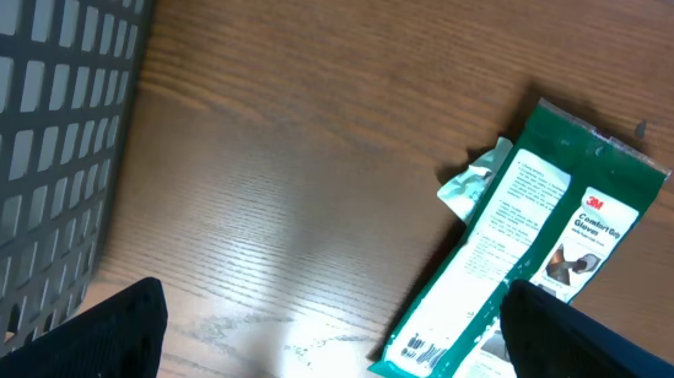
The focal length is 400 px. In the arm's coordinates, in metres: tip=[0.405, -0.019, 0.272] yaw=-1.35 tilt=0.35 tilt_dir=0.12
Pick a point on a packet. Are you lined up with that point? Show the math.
Packet: at (575, 188)
Spot straight below the gripper: (318, 162)
Error right in the image: about 0.219 m
Error up in the image: about -0.016 m
Image right, in the arm's axes = (cos(yaw), sin(yaw)) = (cos(-1.35), sin(-1.35)) = (0.219, -0.976)
Image up, in the arm's axes = (-sin(yaw), cos(yaw)) = (0.976, 0.219)
Move = error right * image right + error up * image up = 0.219 * (0.219, -0.976) + (-0.016) * (0.976, 0.219) = (0.032, -0.217) m
Goal = tip + move = (0.405, -0.019) + (0.032, -0.217) = (0.437, -0.236) m
Distance to move = sqrt(0.032^2 + (-0.217)^2) = 0.219 m
Lined up (within 0.02 m)? 0.219 >= 0.02, so no
